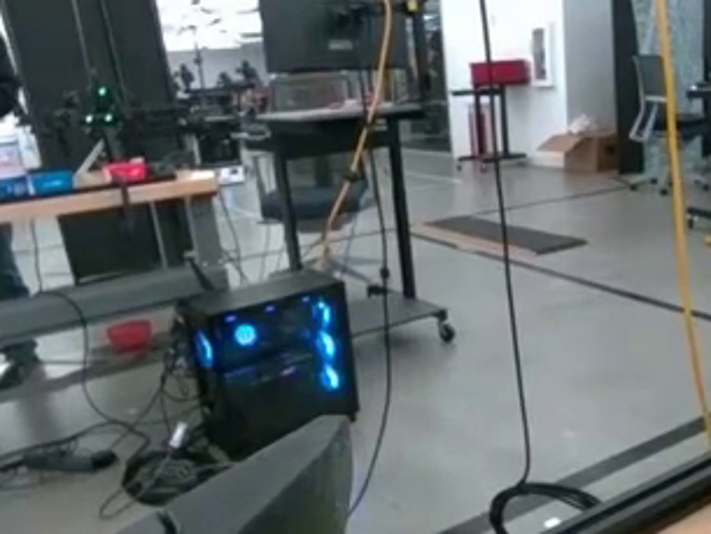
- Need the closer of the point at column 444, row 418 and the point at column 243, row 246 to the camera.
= point at column 444, row 418
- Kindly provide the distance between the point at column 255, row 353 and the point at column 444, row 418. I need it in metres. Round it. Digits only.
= 0.5
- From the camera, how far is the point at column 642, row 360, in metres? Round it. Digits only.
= 2.2
